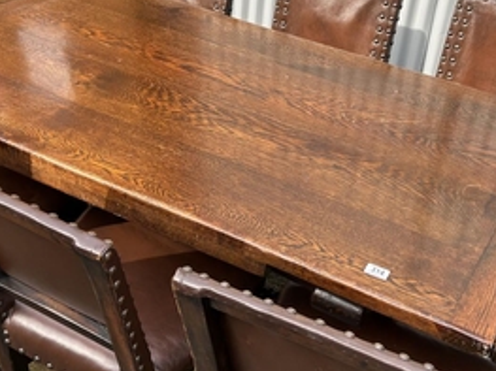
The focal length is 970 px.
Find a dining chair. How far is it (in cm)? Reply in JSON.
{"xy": [76, 315], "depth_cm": 187.3}
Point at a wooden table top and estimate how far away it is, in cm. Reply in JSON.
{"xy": [248, 142], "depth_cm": 211.4}
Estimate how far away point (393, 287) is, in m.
1.764
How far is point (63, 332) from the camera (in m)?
1.924
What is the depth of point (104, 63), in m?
2.366
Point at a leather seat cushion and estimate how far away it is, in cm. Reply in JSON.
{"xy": [148, 302], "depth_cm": 203.9}
